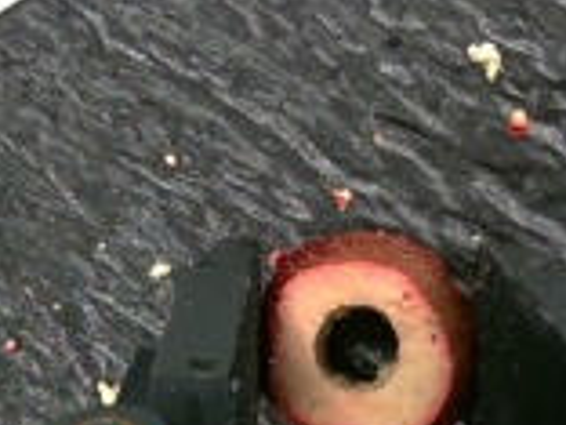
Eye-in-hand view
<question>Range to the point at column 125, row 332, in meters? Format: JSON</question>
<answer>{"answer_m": 0.127}</answer>
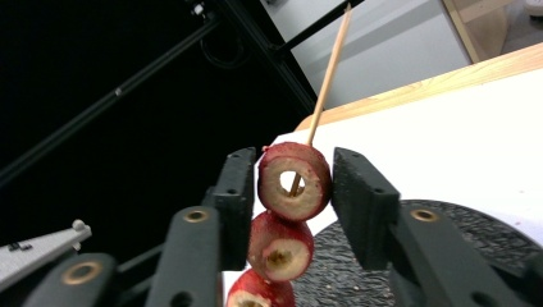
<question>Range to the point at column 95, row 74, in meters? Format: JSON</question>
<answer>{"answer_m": 1.171}</answer>
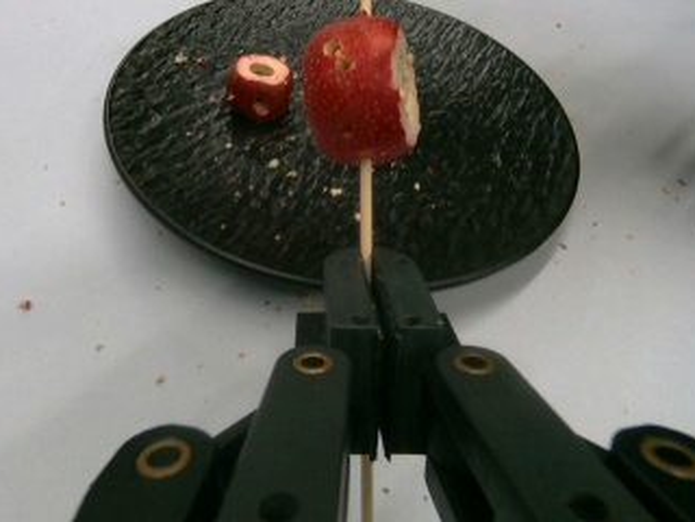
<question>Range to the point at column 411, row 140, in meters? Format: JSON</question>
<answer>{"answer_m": 0.096}</answer>
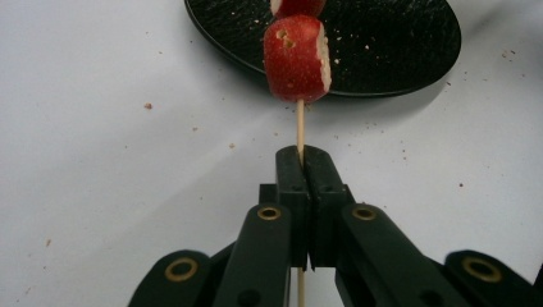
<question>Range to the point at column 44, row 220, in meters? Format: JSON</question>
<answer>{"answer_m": 0.124}</answer>
